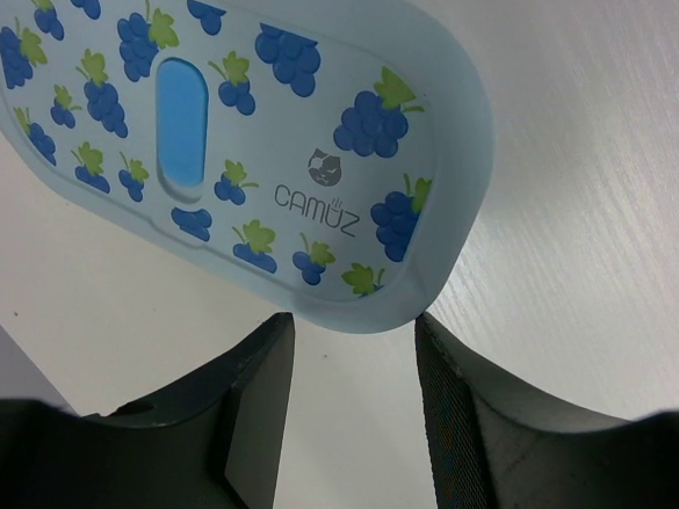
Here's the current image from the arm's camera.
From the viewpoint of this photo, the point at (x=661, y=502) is 1.3 inches away.
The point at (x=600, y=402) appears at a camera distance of 7.3 inches.
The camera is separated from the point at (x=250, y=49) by 4.9 inches.
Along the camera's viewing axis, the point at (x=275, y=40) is 4.8 inches out.
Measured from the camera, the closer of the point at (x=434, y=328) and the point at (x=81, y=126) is the point at (x=434, y=328).
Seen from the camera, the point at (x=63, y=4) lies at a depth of 5.7 inches.
